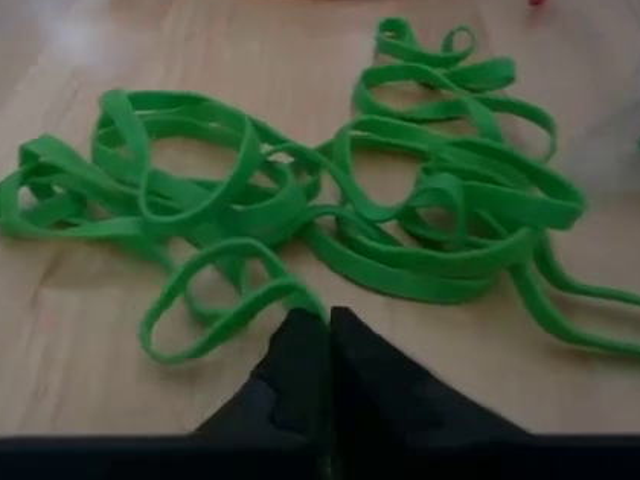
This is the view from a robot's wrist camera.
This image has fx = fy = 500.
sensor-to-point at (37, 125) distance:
15.4 centimetres
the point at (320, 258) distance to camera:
12.4 centimetres
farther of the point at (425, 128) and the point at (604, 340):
the point at (425, 128)
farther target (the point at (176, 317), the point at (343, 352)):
the point at (176, 317)
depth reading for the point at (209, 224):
12.1 centimetres
